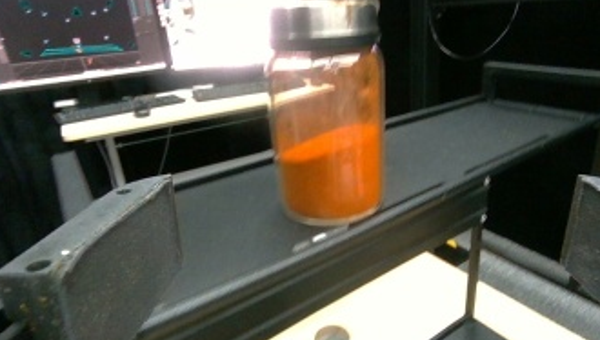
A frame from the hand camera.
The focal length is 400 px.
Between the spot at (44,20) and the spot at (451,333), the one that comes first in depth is the spot at (451,333).
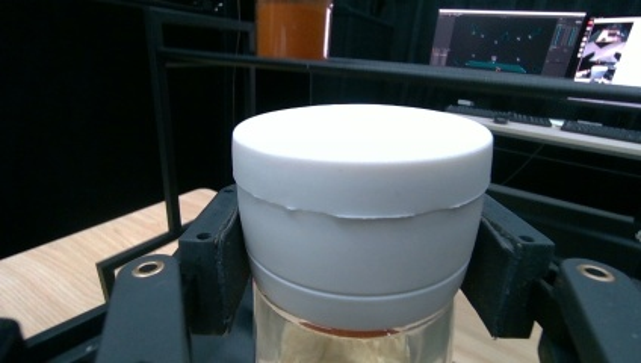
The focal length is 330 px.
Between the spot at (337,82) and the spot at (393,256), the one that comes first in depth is the spot at (393,256).
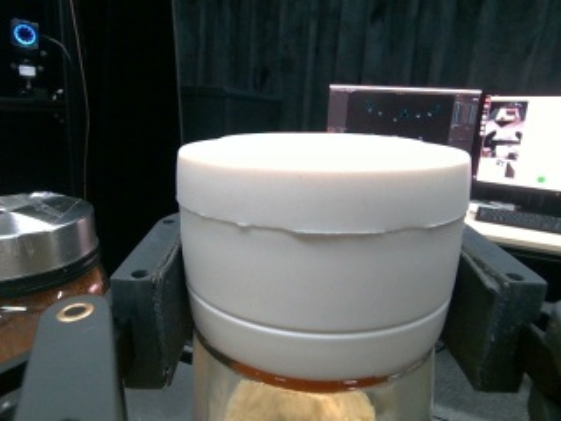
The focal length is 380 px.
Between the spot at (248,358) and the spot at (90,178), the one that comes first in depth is the spot at (248,358).
